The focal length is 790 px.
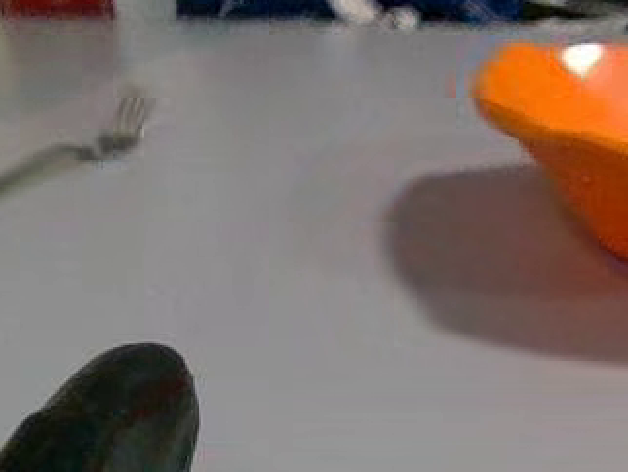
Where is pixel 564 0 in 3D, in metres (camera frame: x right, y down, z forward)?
(0.278, -0.260, 0.876)

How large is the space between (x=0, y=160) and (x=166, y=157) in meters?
0.083

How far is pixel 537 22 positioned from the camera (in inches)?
34.64

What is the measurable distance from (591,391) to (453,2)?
2.432 feet

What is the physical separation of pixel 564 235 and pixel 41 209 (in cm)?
22.4

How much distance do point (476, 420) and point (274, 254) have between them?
0.125 meters

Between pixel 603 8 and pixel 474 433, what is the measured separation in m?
0.753

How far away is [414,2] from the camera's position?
0.903 m

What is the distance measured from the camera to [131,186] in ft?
1.256

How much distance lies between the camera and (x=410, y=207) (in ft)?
1.131

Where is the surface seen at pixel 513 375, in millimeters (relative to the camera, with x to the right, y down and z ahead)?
(59, 41, 225)

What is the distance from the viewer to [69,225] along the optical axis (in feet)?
1.120

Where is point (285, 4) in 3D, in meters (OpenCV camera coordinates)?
(-0.030, -0.260, 0.926)

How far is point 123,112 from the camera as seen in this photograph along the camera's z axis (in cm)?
44.1

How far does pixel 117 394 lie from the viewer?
0.081m

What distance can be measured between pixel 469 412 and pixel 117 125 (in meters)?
0.288

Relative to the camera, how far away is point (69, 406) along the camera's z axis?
7.9 centimetres

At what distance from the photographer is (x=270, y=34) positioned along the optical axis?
79.0 centimetres
